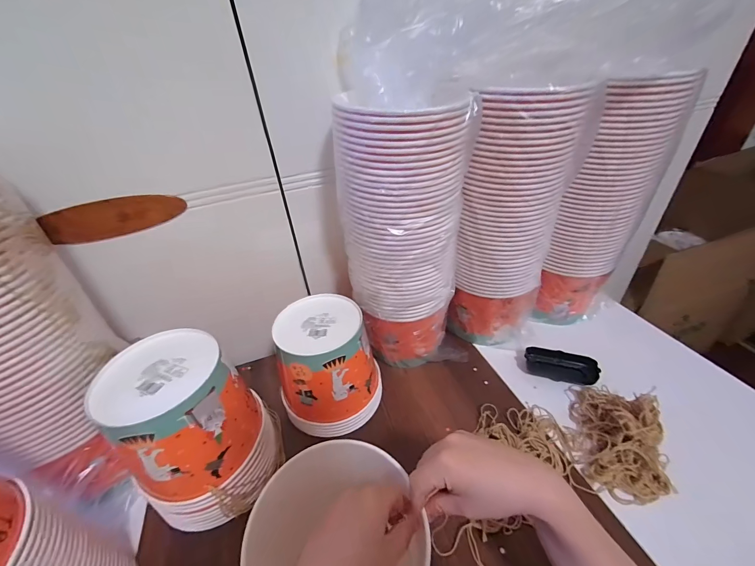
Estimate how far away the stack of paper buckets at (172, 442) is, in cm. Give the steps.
Opposite edges: (131, 344), (248, 510)
Physical size ~ 25.4 cm
Size in the image = sqrt((248 - 131)**2 + (510 - 344)**2) = 203 px
Focal length ~ 320 px
Depth = focal length * physical size / size in the image = 320 * 25.4 / 203 = 40.0 cm
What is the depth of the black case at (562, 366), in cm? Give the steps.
Opposite edges: (525, 359), (600, 372)
Physical size ~ 13.2 cm
Size in the image = sqrt((600 - 525)**2 + (372 - 359)**2) = 76 px
Depth = focal length * physical size / size in the image = 320 * 13.2 / 76 = 55.6 cm
